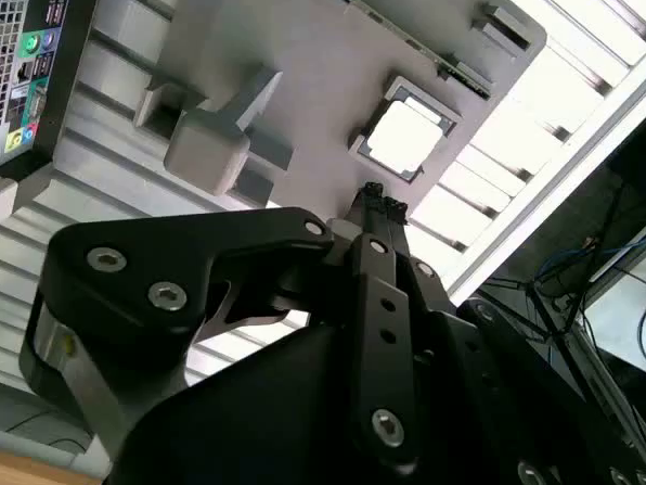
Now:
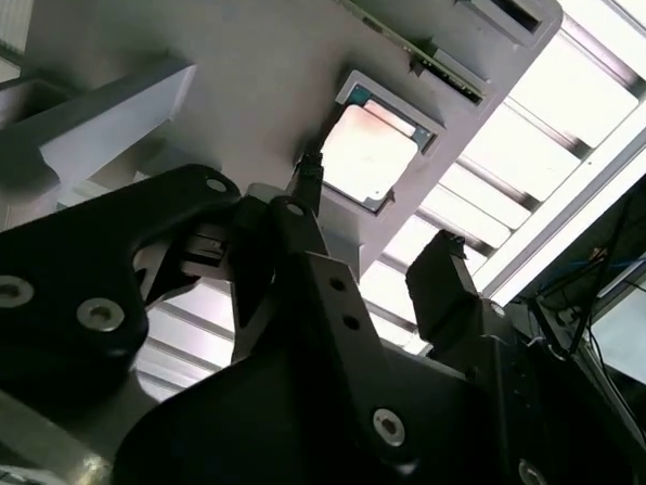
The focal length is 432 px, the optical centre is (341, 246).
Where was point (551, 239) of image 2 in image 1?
[541, 204]
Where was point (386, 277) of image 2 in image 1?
[413, 235]
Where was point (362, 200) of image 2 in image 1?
[400, 172]
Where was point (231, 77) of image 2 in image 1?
[307, 81]
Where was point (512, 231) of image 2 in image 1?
[511, 198]
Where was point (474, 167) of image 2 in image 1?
[482, 148]
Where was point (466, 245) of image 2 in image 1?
[476, 210]
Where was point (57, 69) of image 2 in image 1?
[180, 75]
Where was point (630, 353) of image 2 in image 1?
[621, 336]
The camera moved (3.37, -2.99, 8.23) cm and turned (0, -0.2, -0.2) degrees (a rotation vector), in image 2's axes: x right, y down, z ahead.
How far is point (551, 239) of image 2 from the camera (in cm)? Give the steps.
In image 1: (541, 204)
Lens distortion: small
With the camera's turn undone = (541, 204) rotated by (0, 0.2, 0.2) degrees = (543, 205)
Shift in y = 205 - 239 = -34 px
Pixels from centre = 205 - 246 = -41 px
Depth = (focal length · move down - pixels from centre · move ahead) / shift = (432 · (-2.99) - (-41) · 8.23) / (-34) = (-1291.68 - (-337.43)) / (-34) = -954.25 / (-34) = 28.1 cm
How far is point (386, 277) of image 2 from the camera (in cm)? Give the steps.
In image 1: (413, 235)
Lens distortion: small
With the camera's turn undone = (413, 235) rotated by (0, 0.2, 0.2) degrees = (415, 235)
Shift in y = 235 - 277 = -42 px
Pixels from centre = 235 - 246 = -11 px
Depth = (focal length · move down - pixels from centre · move ahead) / shift = (432 · (-2.99) - (-11) · 8.23) / (-42) = (-1291.68 - (-90.53)) / (-42) = -1201.15 / (-42) = 28.6 cm
